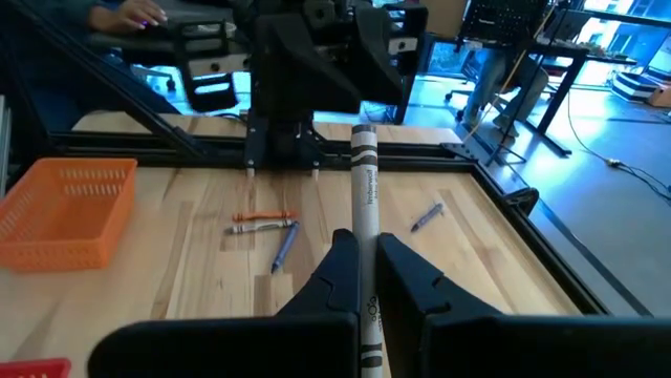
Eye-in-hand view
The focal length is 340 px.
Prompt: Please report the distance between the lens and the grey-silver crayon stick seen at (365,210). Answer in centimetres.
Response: Approximately 10.4 centimetres

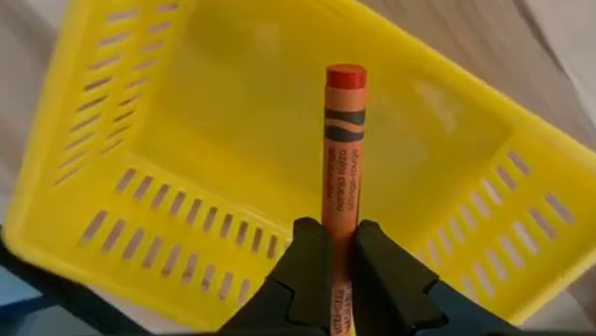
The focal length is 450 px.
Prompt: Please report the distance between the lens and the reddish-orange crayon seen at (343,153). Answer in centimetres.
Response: Approximately 9.0 centimetres

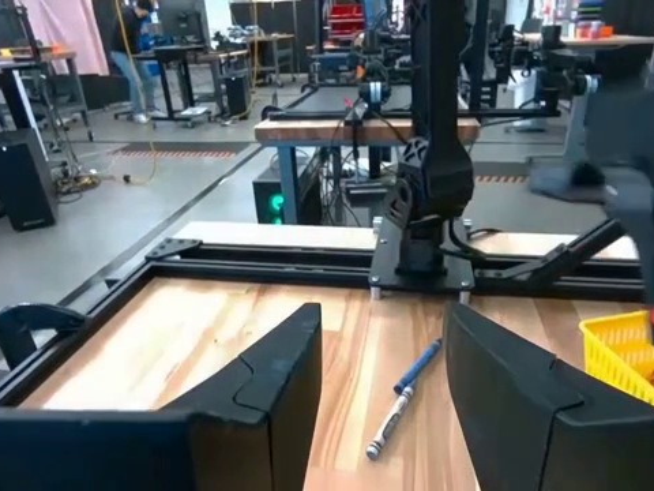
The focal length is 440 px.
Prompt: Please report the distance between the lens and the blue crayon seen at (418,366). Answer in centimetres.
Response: Approximately 42.1 centimetres

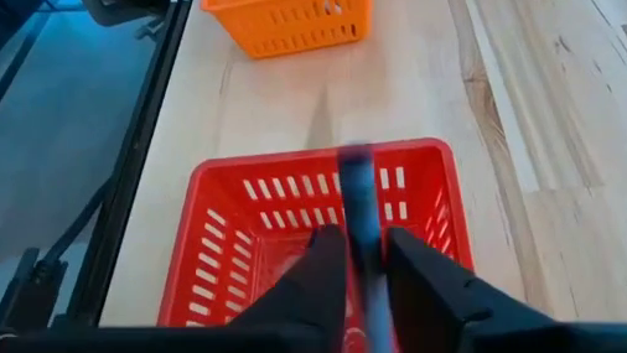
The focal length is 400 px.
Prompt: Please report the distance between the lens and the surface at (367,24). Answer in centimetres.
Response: Approximately 27.1 centimetres

